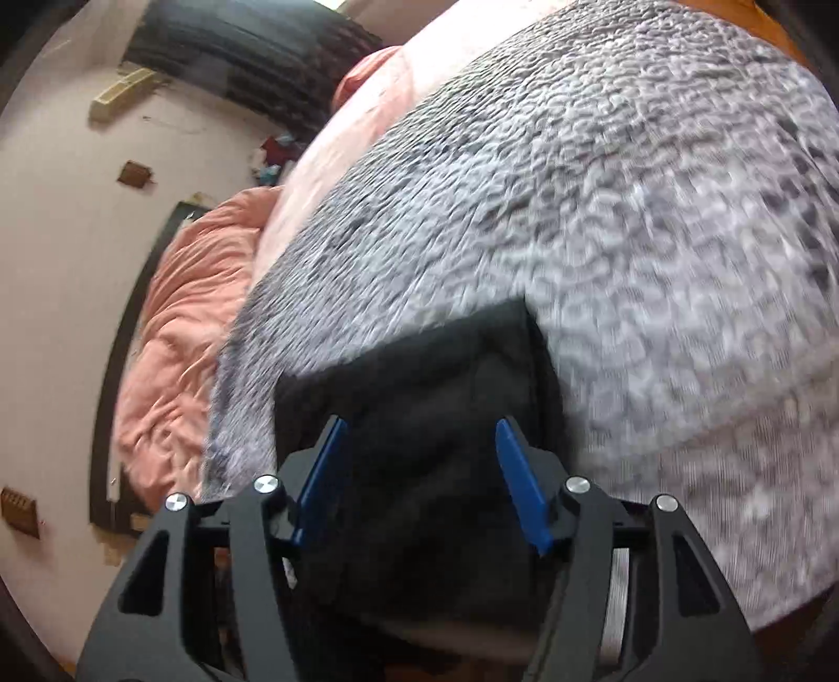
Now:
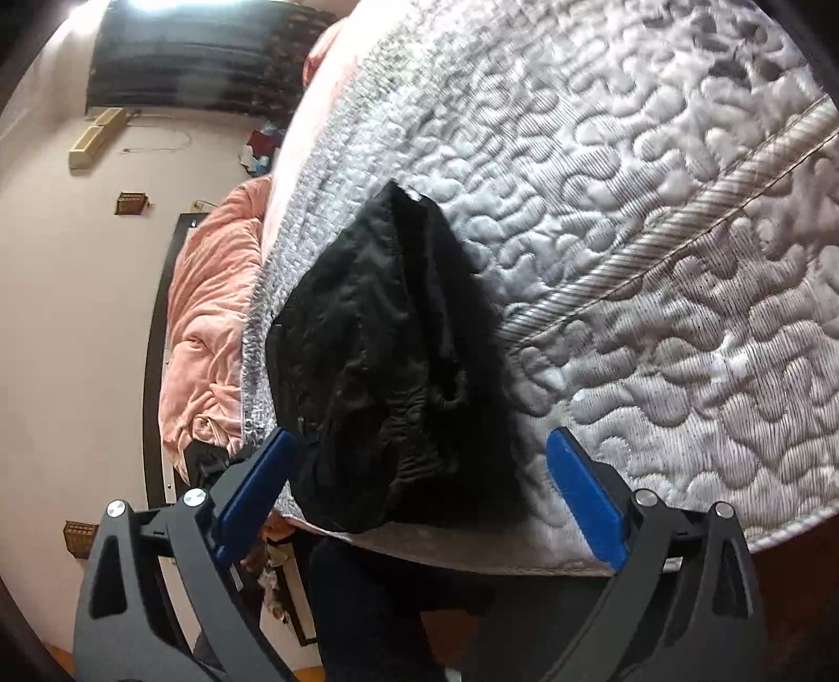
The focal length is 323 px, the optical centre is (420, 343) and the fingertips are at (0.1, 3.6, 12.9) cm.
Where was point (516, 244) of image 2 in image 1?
[613, 389]
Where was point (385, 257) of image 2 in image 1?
[518, 385]
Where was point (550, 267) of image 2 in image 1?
[641, 416]
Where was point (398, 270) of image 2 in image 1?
[531, 401]
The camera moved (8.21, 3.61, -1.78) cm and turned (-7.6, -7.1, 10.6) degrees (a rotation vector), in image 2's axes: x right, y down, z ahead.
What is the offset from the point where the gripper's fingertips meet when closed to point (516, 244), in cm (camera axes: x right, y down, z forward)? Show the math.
In image 1: (613, 389)
Lens distortion: too large to triangulate
Estimated depth ~ 17.2 cm
Right of the camera ~ 5.5 cm
Down from the camera ~ -5.7 cm
Offset = (right, down, depth) - fingertips = (5.5, -5.7, 17.2) - (0.1, 3.6, 12.9) = (5.4, -9.3, 4.3) cm
Between the fingers? no
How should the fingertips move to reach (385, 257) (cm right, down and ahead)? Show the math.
In image 1: (518, 385)
Lens distortion: small
Without the rotation = (518, 385) rotated by (7.6, 7.1, -10.6) degrees = (565, 320)
Shift in x = 565 - 385 = 180 px
Pixels from centre = 565 - 420 = 145 px
Depth = (focal length * move right - pixels from centre * move ahead) / shift = (323 * 8.21 - 145 * (-1.78)) / 180 = (2651.83 - (-258.1)) / 180 = 2909.93 / 180 = 16.2 cm
Right of the camera = (x - centre x) * depth / focal length = (385 - 420) * 16.2 / 323 = -1.8 cm
Down from the camera = (y - centre y) * depth / focal length = (257 - 343) * 16.2 / 323 = -4.3 cm
Offset = (right, down, depth) - fingertips = (-1.8, -4.3, 16.2) - (0.1, 3.6, 12.9) = (-1.9, -7.9, 3.3) cm
Between the fingers? no
